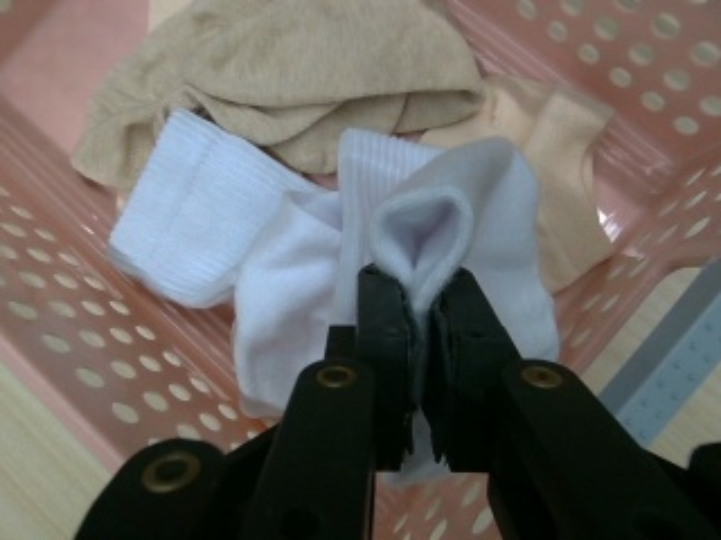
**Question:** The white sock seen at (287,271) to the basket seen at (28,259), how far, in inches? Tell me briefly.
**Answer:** Just about 3.9 inches.

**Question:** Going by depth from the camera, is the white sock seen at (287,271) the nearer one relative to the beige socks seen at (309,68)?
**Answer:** Yes

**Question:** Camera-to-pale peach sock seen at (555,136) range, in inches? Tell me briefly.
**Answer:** Looks like 7.5 inches.

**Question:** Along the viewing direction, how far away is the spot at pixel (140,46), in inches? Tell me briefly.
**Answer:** 8.6 inches, roughly.

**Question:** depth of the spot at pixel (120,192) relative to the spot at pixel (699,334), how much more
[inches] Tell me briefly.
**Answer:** 4.0 inches.

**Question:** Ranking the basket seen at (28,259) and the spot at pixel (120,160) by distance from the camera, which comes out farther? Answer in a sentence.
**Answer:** I think the spot at pixel (120,160).

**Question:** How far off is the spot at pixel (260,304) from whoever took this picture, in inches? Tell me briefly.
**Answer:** Somewhere near 6.1 inches.

